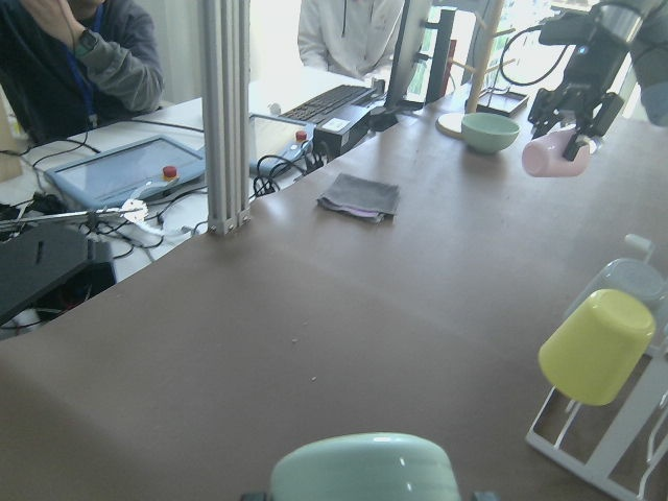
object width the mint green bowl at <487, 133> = 11.2 cm.
